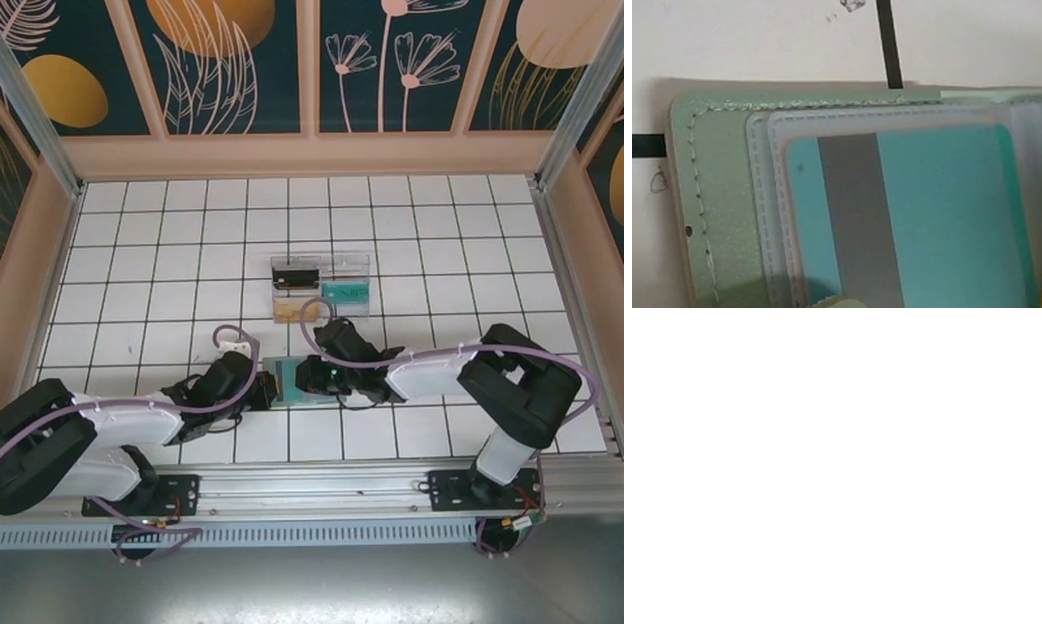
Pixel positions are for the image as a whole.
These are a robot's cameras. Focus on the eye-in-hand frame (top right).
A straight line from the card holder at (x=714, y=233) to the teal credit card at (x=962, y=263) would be 50 mm long.
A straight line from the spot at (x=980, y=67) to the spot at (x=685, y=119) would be 76 mm long.
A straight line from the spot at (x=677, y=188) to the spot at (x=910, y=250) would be 44 mm long.
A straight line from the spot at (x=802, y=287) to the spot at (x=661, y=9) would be 53 mm long.
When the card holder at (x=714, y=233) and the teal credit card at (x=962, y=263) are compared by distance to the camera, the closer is the card holder.
